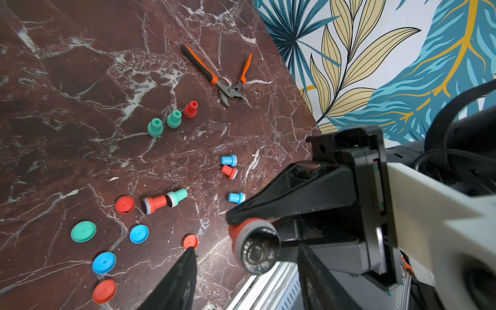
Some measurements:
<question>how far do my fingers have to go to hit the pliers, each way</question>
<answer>left by 4.4 cm; up by 1.8 cm; forward by 43.2 cm</answer>
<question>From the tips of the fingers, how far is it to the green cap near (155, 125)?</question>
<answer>29.4 cm</answer>
